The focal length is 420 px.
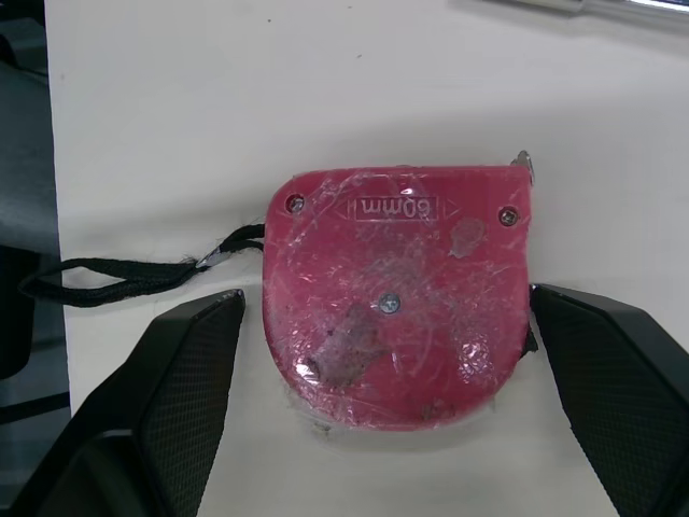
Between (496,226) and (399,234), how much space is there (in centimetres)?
2.0

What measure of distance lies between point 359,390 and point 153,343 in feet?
0.131

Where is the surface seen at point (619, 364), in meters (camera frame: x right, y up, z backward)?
(0.045, -0.017, -0.069)

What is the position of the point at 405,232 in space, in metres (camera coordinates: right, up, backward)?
(0.012, 0.006, -0.087)

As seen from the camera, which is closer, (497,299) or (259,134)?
(497,299)

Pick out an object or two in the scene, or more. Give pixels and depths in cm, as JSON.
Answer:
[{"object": "red tape measure", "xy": [399, 291], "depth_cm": 8.6}]

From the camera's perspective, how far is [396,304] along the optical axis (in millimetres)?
86

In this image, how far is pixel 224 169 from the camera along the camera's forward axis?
119mm

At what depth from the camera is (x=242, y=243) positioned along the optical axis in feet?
0.375

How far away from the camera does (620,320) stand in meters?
0.072

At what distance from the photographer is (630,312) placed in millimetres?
73

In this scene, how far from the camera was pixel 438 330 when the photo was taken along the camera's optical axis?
0.085 metres

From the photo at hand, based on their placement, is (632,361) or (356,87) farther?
(356,87)

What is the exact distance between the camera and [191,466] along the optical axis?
0.228 ft

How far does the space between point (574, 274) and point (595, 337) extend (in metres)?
0.038

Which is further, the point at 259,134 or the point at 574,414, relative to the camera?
the point at 259,134

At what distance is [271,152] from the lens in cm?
11.9
